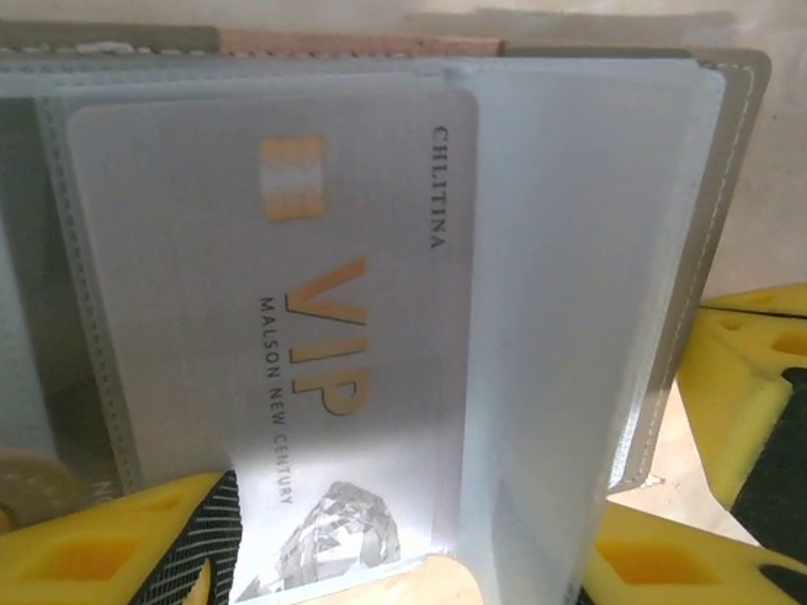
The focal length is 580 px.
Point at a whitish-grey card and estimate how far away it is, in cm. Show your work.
Pixel: (345, 378)
Endpoints: (115, 362), (466, 343)
Span in pixels = √((466 − 115)² + (362 − 343)²) = 352 px
True span ≈ 5.7 cm
Distance from the camera = focal length × true span ÷ span in pixels = 580 × 5.7 ÷ 352 = 9.4 cm
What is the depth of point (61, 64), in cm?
7.1
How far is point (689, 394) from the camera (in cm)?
13.0
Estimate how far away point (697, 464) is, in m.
0.161
